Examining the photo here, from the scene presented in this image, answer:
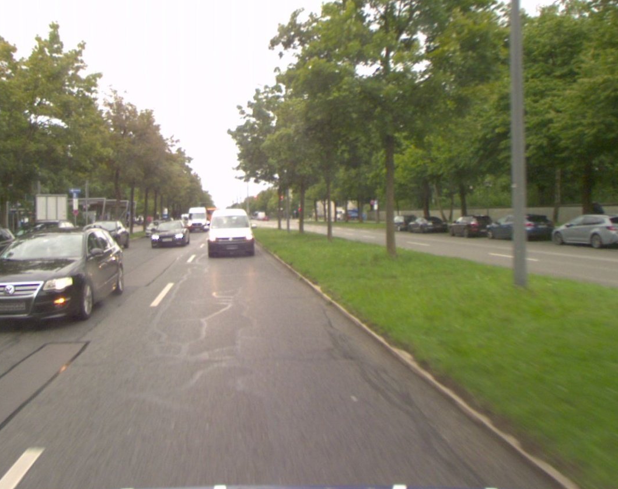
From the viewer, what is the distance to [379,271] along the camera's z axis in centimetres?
1322

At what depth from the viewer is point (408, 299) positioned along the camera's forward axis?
871 centimetres

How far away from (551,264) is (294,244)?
413 inches

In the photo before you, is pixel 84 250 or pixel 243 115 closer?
pixel 84 250

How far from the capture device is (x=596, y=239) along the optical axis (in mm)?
25091

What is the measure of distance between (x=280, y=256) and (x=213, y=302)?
8.85m

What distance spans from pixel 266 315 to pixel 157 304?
236 cm

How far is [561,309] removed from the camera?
793 centimetres

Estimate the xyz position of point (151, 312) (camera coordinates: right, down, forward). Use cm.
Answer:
(-286, 121, 915)

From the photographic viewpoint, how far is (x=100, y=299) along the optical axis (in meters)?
8.76

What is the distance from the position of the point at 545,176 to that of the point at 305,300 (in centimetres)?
4989

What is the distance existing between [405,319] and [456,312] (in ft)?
2.39

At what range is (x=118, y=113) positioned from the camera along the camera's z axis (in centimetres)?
3714

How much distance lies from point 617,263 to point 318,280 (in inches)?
469

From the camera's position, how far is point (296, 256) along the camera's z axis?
17948 millimetres

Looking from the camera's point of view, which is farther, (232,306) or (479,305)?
(232,306)

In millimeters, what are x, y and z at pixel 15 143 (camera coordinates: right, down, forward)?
(-12713, -4322, 20879)

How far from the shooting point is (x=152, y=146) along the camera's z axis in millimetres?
36821

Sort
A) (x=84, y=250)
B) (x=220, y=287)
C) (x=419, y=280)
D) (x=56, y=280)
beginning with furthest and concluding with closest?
(x=220, y=287), (x=419, y=280), (x=84, y=250), (x=56, y=280)

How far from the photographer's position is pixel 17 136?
1917 cm

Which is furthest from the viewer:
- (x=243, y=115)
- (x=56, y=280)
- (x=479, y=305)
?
(x=243, y=115)

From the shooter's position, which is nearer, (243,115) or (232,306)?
(232,306)

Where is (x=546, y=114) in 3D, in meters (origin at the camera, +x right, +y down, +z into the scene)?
(11.52, -6.60, 28.93)
